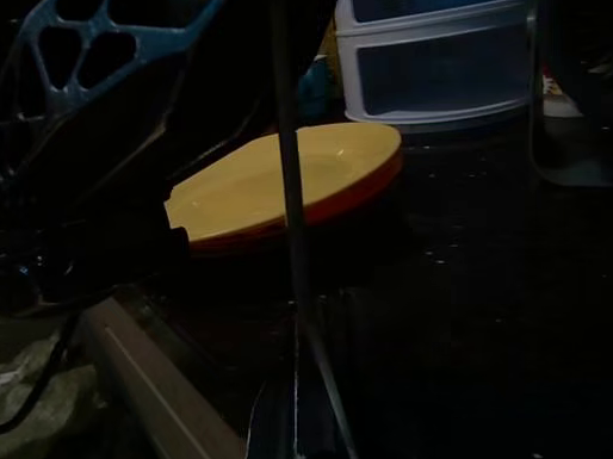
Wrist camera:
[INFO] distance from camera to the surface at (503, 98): 518 millimetres
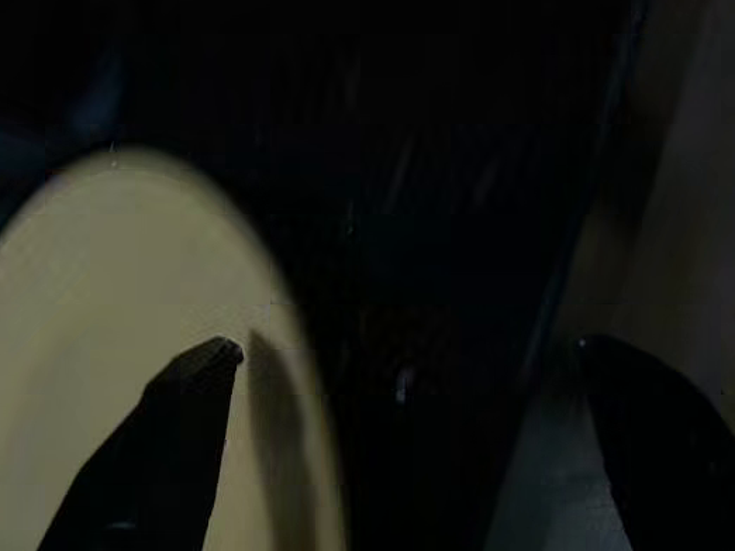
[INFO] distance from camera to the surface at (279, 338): 125 millimetres
